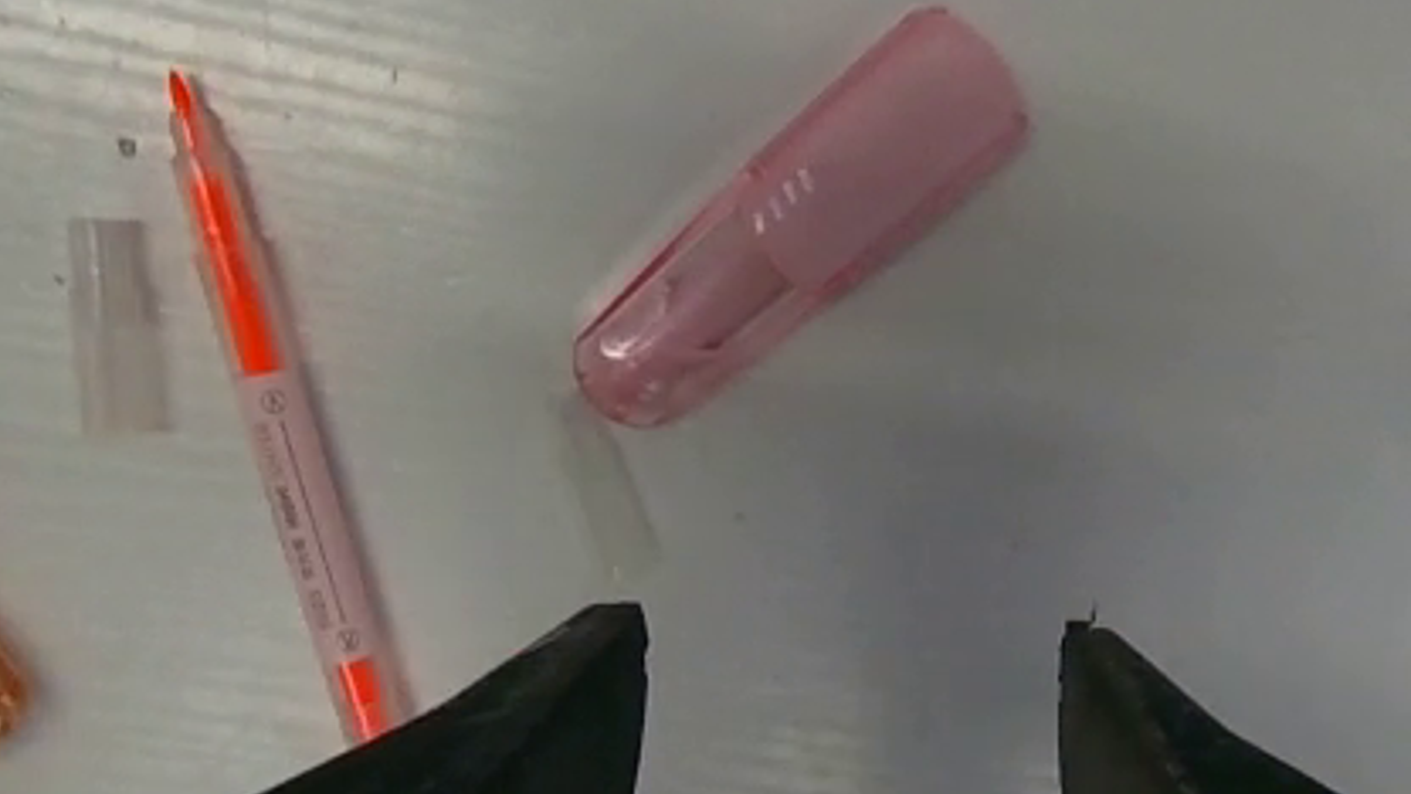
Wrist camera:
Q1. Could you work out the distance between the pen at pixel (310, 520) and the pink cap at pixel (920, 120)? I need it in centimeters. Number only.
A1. 11.7

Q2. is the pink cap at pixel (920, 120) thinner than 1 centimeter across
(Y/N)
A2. N.

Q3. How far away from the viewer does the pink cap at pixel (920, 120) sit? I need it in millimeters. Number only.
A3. 211

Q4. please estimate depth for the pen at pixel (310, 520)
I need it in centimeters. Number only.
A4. 21.3

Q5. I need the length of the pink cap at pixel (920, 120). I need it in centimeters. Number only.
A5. 8.5

